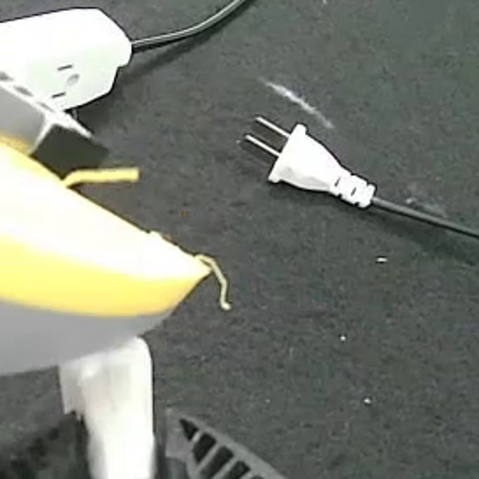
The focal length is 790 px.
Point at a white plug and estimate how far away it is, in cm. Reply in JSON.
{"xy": [65, 57], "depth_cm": 27.2}
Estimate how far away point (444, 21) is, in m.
0.398
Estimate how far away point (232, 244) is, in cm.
28.3
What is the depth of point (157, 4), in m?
0.348
